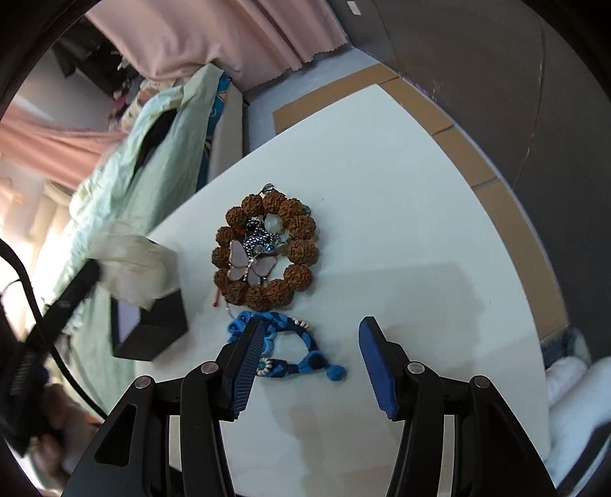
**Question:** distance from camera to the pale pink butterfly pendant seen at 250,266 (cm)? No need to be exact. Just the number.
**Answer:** 18

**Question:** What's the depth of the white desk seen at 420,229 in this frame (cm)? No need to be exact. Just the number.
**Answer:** 14

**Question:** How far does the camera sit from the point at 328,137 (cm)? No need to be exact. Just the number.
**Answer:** 20

